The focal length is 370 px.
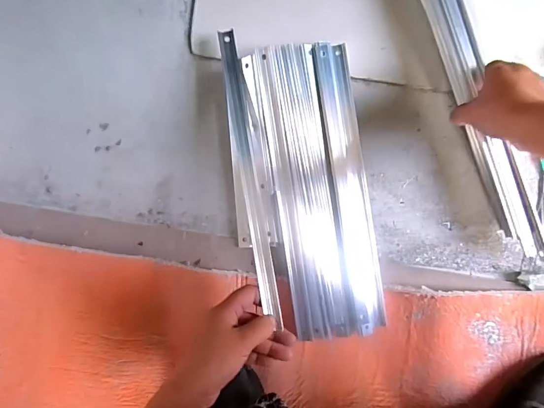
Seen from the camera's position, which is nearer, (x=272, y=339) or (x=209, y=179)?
(x=272, y=339)

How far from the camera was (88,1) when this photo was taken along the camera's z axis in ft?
1.52

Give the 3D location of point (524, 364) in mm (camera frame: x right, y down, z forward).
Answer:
(308, 196, 457)

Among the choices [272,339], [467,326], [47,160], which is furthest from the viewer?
[47,160]

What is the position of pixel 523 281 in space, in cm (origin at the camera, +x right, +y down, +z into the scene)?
(30.9, 9.5, 45.9)

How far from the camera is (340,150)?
442 mm

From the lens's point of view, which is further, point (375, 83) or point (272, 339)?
point (375, 83)

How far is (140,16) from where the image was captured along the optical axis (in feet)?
1.54

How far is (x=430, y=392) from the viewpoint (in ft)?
1.53

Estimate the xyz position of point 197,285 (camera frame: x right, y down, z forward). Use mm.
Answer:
(-92, 100, 463)

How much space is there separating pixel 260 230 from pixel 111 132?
0.784 feet

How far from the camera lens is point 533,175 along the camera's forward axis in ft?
1.51

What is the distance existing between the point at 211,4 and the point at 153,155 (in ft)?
0.66

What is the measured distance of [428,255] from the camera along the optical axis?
1.555ft

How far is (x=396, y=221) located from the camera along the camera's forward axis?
0.47 m

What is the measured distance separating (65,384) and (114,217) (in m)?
0.23

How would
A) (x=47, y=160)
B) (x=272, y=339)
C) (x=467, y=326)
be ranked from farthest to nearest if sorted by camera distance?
1. (x=47, y=160)
2. (x=467, y=326)
3. (x=272, y=339)

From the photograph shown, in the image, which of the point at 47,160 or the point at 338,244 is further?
the point at 47,160

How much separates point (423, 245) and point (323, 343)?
0.583ft

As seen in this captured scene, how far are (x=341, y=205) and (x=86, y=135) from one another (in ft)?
1.11

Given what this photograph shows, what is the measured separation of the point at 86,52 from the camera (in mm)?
472

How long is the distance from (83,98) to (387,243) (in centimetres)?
43.2

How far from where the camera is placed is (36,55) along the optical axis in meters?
0.47
